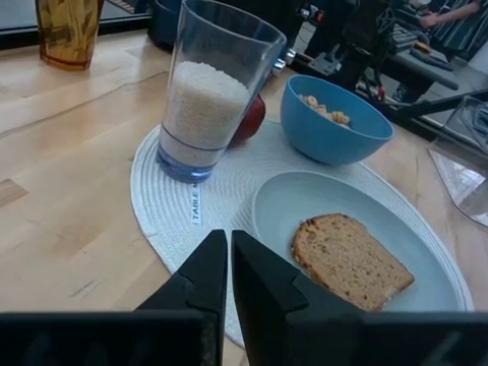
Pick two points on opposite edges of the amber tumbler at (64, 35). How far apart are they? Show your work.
Physical size ≈ 6.7 cm
Opposite edges: (40, 35), (96, 35)
Apparent size = 96 - 40 = 56 px
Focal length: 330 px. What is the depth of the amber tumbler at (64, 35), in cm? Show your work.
Depth = focal length * physical size / apparent size = 330 * 6.7 / 56 = 39.5 cm
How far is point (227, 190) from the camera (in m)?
0.334
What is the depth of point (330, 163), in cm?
42.2
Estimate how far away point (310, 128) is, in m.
0.394
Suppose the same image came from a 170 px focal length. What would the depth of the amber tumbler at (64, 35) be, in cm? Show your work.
Depth = focal length * physical size / apparent size = 170 * 6.7 / 56 = 20.3 cm
